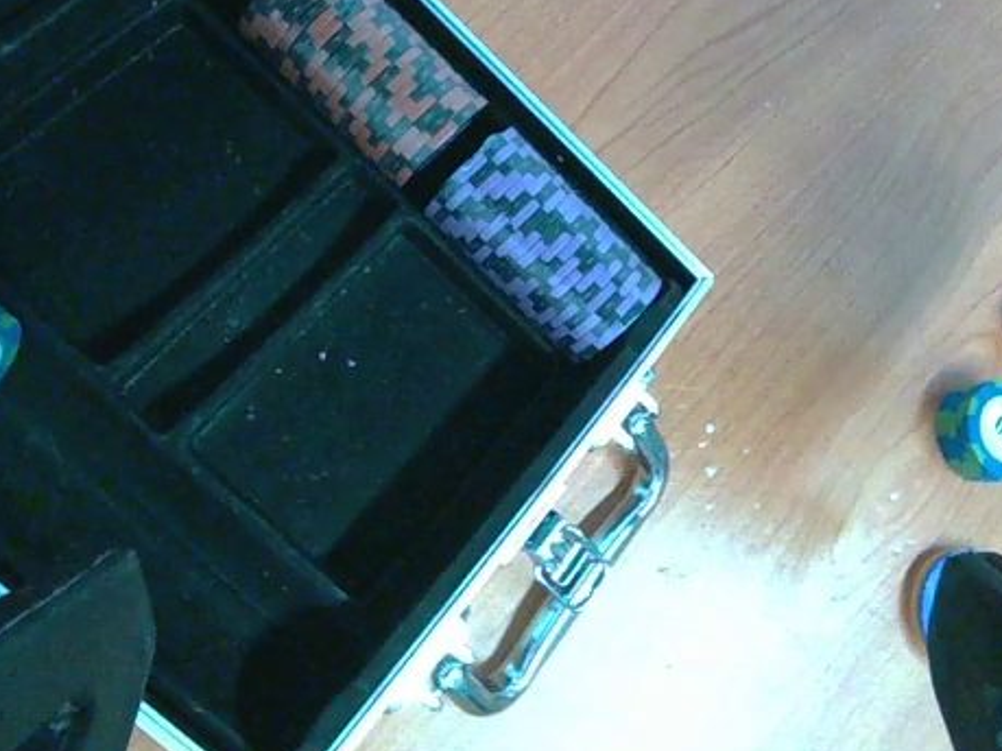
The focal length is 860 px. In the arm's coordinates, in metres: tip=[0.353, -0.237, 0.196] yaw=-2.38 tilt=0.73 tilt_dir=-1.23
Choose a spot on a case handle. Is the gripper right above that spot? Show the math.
Case handle: pixel (573, 559)
Going straight down, the gripper lands at: (344, 534)
Gap right in the picture ≈ 0.069 m
Gap up in the picture ≈ -0.008 m
Picture right, in the arm's axes = (cos(yaw), sin(yaw)) = (cos(-2.38), sin(-2.38)) = (-0.724, -0.690)
Picture up, in the arm's axes = (-sin(yaw), cos(yaw)) = (0.690, -0.724)
Move = gap right × picture right + gap up × picture up = 0.069 × (-0.724, -0.690) + (-0.008) × (0.690, -0.724) = (-0.055, -0.042) m
Target = tip + move = (0.353, -0.237) + (-0.055, -0.042) = (0.298, -0.279) m
Length of the move = √((-0.055)² + (-0.042)²) = 0.069 m
Lined up (within 0.02 m)? 0.069 ≥ 0.02, so no
